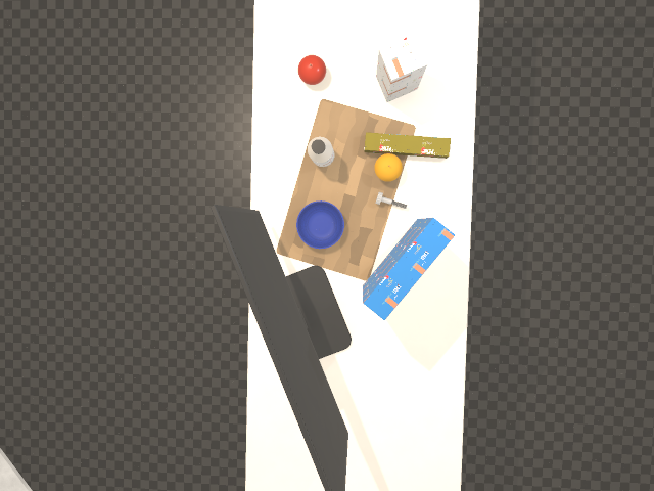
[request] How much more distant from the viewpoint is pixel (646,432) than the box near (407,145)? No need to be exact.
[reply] 0.70m.
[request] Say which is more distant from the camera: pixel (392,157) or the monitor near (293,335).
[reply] Pixel (392,157).
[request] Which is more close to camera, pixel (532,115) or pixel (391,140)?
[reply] Pixel (391,140).
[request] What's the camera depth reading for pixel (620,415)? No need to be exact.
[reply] 1.84m.
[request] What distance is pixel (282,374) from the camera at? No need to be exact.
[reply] 0.79m.
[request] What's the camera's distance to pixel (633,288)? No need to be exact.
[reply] 1.82m.
